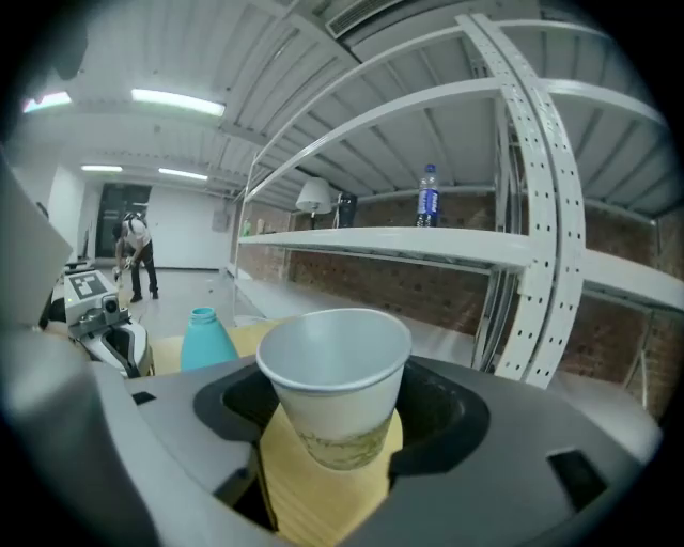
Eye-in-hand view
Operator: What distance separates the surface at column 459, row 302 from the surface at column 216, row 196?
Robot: 654.6 cm
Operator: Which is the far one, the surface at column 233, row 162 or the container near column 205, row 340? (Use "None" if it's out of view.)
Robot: the surface at column 233, row 162
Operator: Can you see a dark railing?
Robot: no
